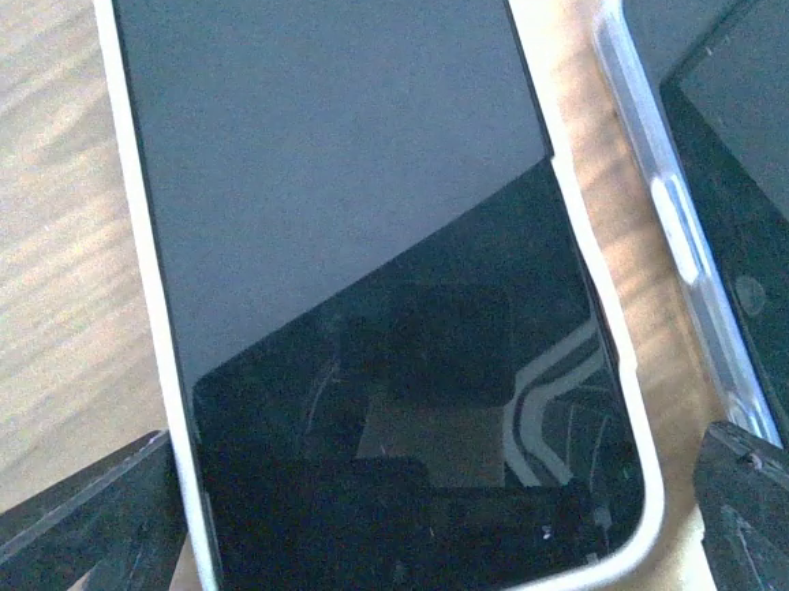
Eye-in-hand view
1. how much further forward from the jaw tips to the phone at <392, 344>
0.3 in.
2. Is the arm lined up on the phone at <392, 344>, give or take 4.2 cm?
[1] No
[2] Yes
[2] Yes
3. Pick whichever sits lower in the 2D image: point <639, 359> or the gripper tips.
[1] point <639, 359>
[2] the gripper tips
[2] the gripper tips
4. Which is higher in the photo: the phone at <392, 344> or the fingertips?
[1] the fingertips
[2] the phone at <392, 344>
[2] the phone at <392, 344>
